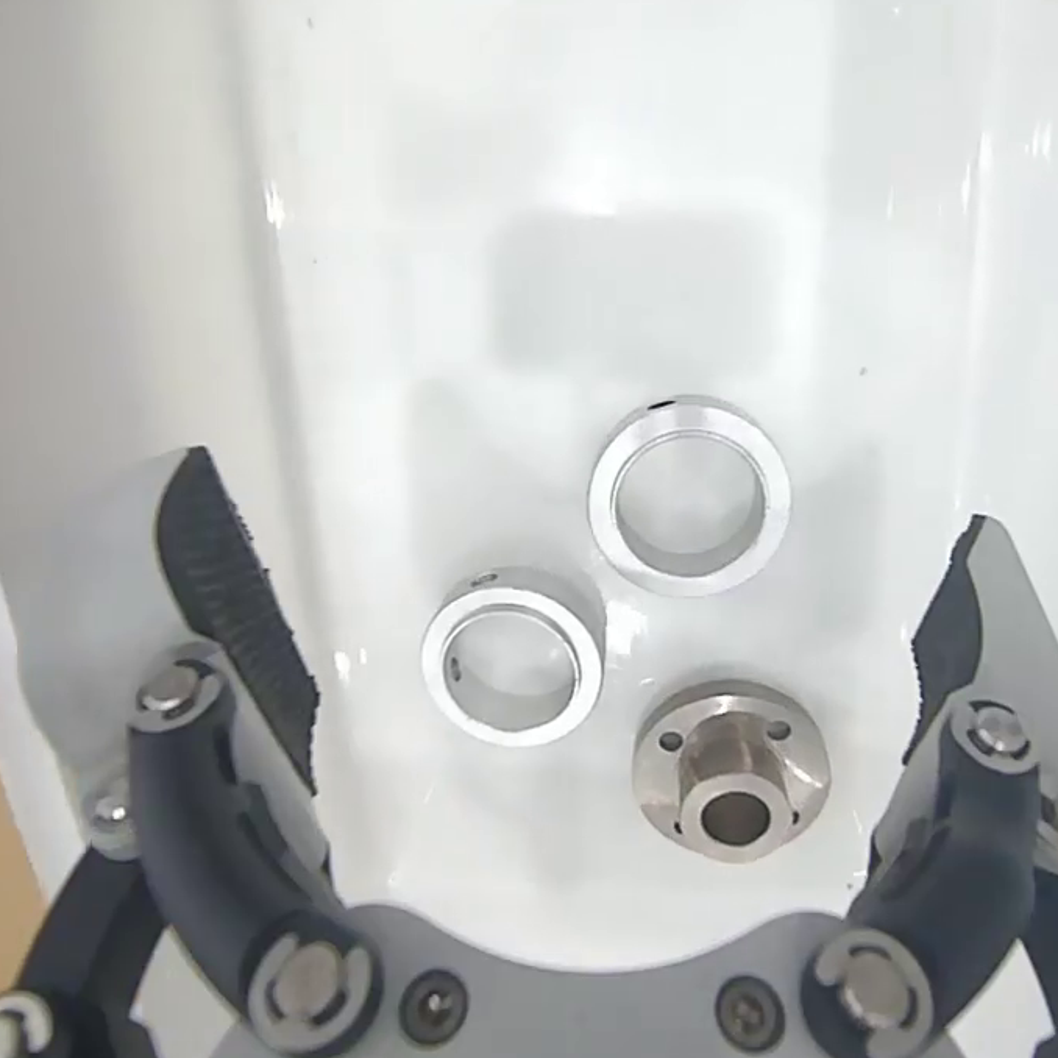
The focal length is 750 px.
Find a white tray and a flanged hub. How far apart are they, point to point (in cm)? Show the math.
White tray: pixel (88, 281), depth ≈ 18.2 cm
Flanged hub: pixel (734, 768), depth ≈ 19.7 cm
Gap in the image plane ≈ 20.6 cm
Depth gap = 19.7 - 18.2 = 1.5 cm
Straight-line distance = √(gap in the image plane² + depth gap²) = √(20.6² + 1.5²) = 20.7 cm
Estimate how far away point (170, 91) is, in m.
0.174
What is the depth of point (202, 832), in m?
0.070
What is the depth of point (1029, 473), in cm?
18.6
